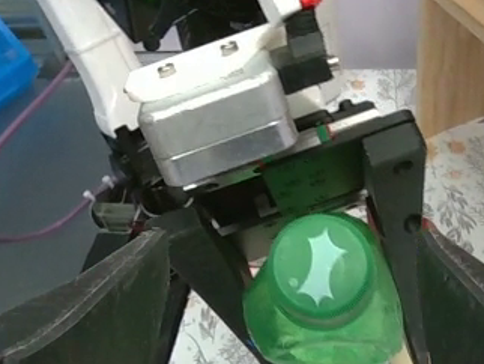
If this image were projected onto a see-through screen, is the green cap near 320,257 on the right or left for viewers behind the screen?
Left.
After a quarter turn to the right, which edge would the green bottle near 320,306 be closer to, the bottom or top?
Bottom.
